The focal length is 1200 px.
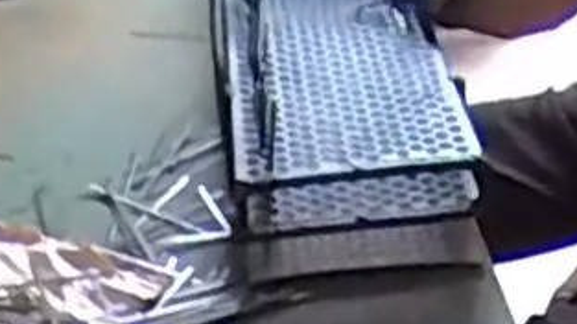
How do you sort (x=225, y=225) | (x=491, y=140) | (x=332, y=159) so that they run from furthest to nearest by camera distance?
1. (x=491, y=140)
2. (x=225, y=225)
3. (x=332, y=159)

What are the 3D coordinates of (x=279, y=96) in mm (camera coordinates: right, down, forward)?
(-6, -43, 797)

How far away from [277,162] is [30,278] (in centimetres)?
17.5

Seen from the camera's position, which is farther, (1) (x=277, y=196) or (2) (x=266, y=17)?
(2) (x=266, y=17)

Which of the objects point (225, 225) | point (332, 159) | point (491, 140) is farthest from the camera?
point (491, 140)

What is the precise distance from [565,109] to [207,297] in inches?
18.52

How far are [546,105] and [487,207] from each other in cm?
10.6

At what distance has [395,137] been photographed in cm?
74.0

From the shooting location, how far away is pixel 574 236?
105.5cm

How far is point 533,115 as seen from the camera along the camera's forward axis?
1.054 m

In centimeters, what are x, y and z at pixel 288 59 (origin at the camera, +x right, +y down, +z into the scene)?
(0.0, -7.0, 83.0)

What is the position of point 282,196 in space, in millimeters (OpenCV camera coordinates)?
(-3, 21, 734)

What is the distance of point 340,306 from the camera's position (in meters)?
0.730

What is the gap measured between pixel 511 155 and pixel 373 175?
1.026ft

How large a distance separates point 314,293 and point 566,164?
0.359 meters

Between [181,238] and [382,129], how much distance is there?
0.504ft

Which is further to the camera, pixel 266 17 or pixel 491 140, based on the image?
pixel 491 140

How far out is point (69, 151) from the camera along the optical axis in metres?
1.238

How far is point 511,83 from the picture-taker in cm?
104.8

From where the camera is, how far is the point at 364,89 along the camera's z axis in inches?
30.82

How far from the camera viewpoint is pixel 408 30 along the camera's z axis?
0.876 meters

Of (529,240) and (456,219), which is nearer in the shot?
(456,219)

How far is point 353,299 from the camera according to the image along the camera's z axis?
73.4cm
